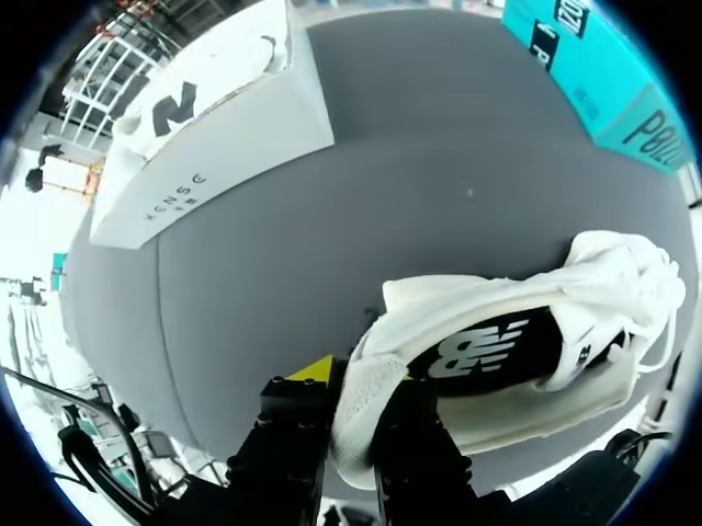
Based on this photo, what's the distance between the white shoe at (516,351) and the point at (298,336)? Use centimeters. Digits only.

17.6

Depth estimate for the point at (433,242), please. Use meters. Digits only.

0.173

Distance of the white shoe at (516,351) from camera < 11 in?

Yes.

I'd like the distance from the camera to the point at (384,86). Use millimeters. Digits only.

187

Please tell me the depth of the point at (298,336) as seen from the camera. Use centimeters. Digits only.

19.4

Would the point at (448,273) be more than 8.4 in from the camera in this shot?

No.

